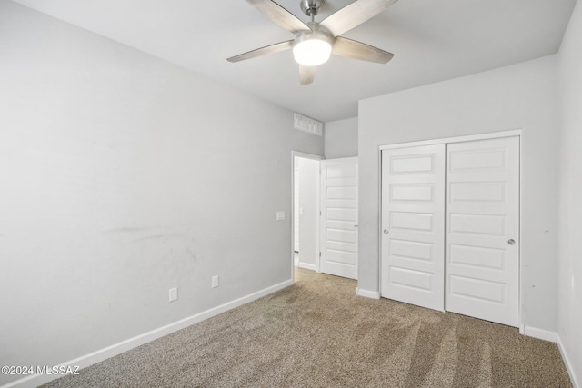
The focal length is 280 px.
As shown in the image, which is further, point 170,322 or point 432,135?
point 432,135

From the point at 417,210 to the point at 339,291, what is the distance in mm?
1587

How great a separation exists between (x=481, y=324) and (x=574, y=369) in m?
0.94

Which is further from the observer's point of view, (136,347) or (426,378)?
(136,347)

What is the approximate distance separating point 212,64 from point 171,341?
108 inches

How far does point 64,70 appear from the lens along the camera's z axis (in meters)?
2.11

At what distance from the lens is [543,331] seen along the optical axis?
8.66 feet

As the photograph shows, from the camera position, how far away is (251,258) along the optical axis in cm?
364

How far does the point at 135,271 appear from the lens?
250cm

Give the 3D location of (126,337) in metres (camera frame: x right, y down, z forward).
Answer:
(-1.46, 1.28, 2.46)

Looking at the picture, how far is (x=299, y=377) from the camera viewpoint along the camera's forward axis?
2.08 metres

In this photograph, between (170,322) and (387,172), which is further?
(387,172)

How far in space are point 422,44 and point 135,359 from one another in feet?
12.0

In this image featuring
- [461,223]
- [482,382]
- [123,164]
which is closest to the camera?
[482,382]

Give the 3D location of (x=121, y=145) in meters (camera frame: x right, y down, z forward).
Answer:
(-1.49, -0.42, 2.43)

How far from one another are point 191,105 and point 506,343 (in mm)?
3878

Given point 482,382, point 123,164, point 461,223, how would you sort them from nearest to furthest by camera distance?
point 482,382 < point 123,164 < point 461,223

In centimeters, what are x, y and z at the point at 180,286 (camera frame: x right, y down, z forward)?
(-114, 96, 285)

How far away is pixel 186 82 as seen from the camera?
2.91 meters

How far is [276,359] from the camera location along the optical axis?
232cm

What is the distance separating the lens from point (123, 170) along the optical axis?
8.00 ft

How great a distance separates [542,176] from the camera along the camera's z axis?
8.72ft

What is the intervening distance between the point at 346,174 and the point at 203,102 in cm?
253
